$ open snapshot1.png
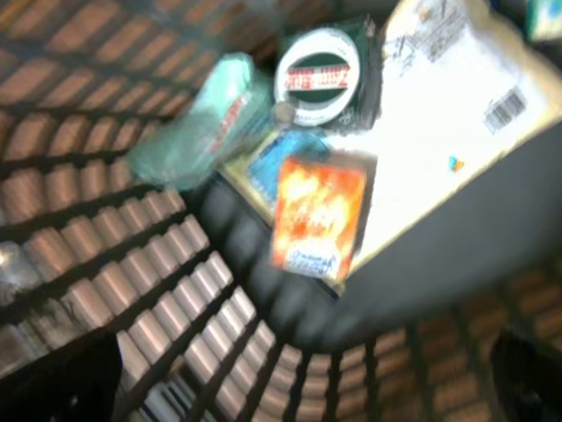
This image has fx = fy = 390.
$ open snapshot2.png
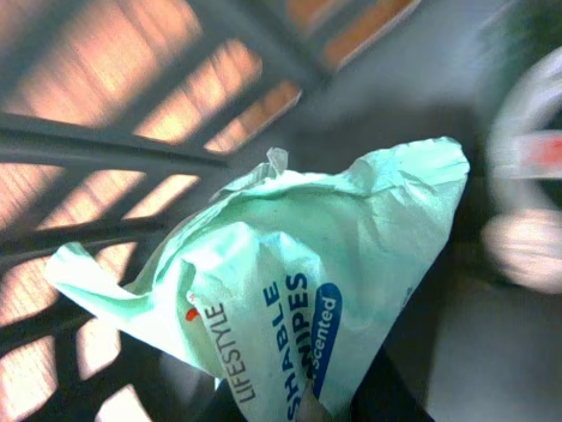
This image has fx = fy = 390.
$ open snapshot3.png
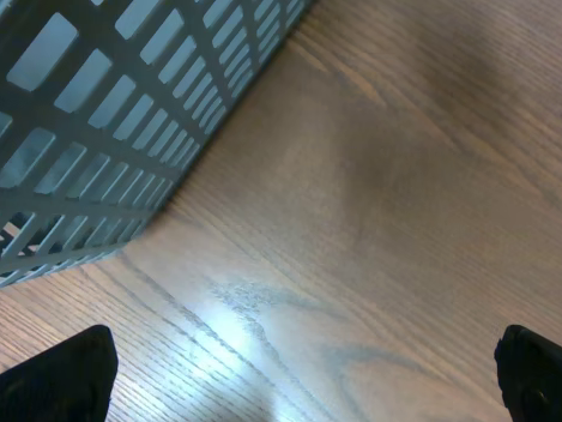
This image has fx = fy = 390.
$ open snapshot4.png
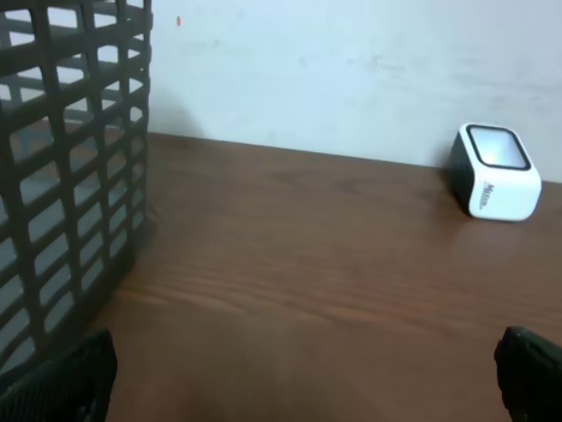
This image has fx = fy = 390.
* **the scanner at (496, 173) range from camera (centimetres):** 45.7
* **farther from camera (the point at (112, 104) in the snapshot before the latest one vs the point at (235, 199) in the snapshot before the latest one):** point at (235, 199) in the snapshot before the latest one
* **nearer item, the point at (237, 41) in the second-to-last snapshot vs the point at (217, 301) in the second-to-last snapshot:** point at (237, 41) in the second-to-last snapshot
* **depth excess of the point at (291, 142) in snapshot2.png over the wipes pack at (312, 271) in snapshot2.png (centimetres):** 4.4
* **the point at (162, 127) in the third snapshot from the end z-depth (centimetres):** 7.7
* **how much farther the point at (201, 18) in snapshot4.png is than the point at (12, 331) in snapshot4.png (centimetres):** 32.9
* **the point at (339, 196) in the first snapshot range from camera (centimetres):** 24.2
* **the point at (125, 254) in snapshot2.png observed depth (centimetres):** 11.9
